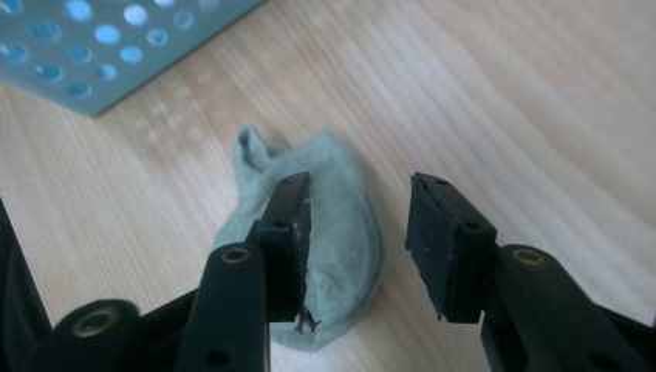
(1) How far away does the point at <121, 93> sit from the point where this was shot?
Solution: From the viewpoint of this photo, the point at <121, 93> is 0.176 m away.
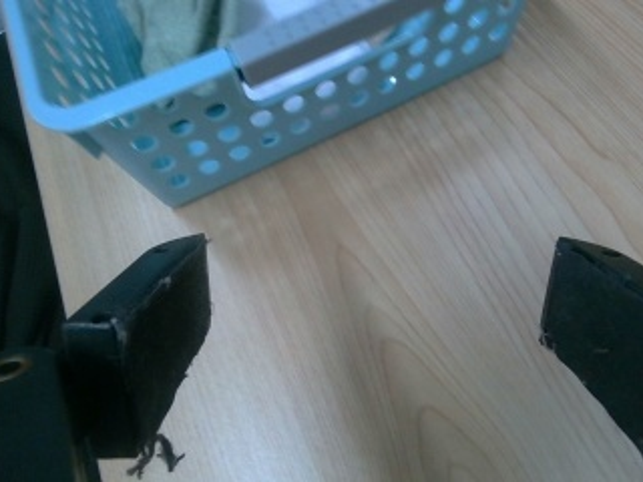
(2) How far away does the point at <89, 163> sit from the point where this was shot?
Solution: From the viewpoint of this photo, the point at <89, 163> is 0.234 m away.
